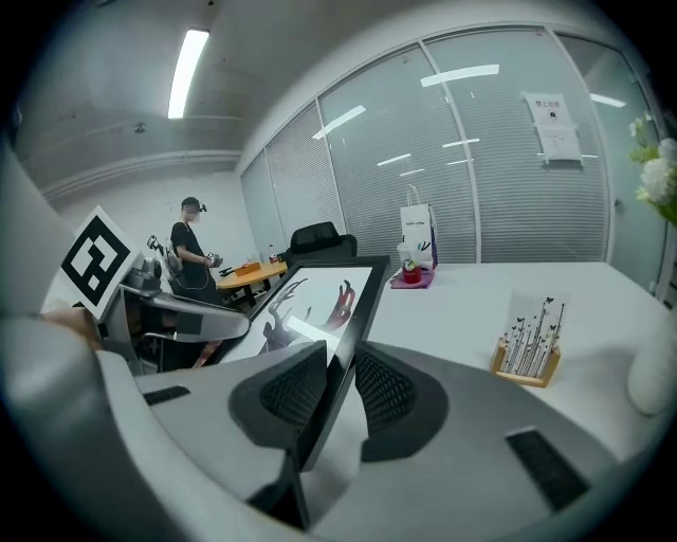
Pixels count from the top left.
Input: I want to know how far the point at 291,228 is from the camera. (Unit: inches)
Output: Maybe 83.7 inches.
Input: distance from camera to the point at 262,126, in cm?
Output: About 186.7 centimeters.
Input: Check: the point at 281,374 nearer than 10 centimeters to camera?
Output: Yes.
